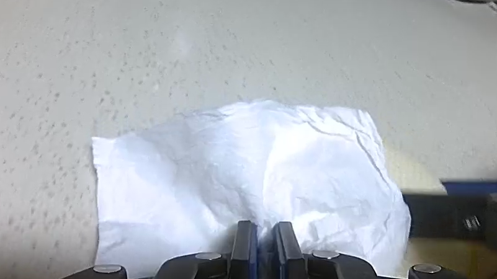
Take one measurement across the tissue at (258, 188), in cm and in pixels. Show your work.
True size ≈ 11.8 cm
Edge pixels: (97, 190), (399, 187)
Size in pixels = √((399 − 97)² + (190 − 187)²) = 302 px
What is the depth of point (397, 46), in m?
0.360
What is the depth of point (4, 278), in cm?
14.4
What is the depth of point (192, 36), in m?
0.285
